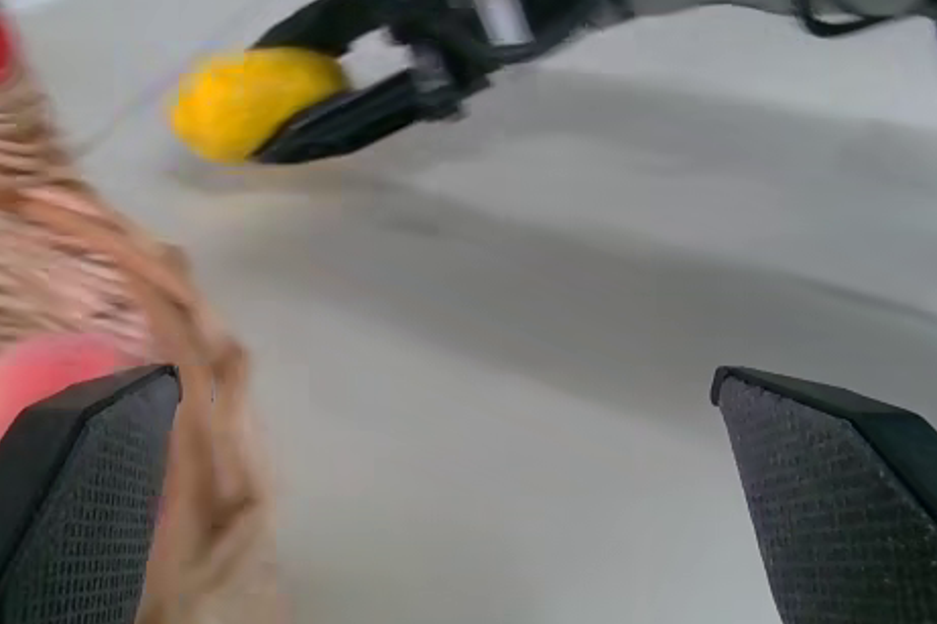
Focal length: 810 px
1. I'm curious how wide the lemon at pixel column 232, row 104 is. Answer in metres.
0.036 metres
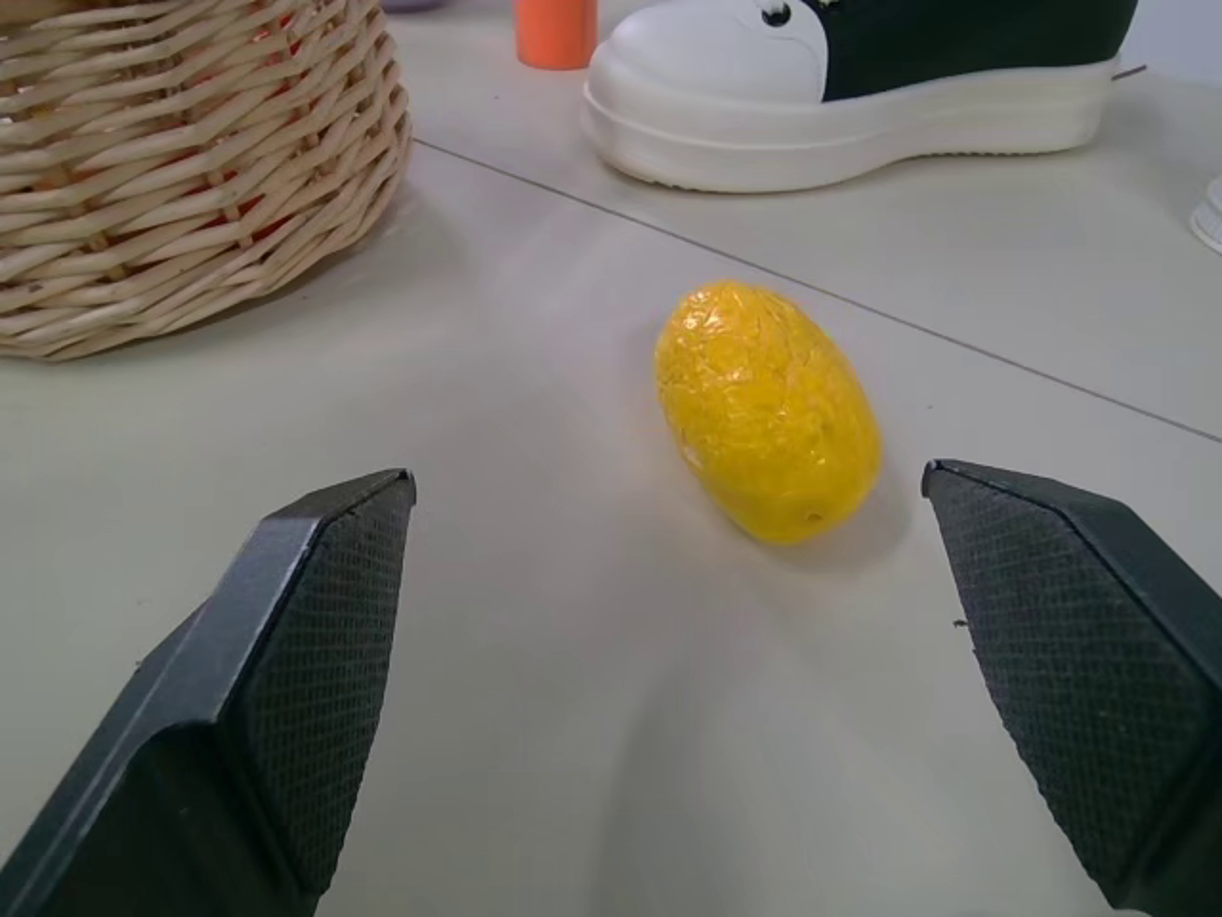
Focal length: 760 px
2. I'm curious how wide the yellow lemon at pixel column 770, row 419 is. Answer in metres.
0.046 metres
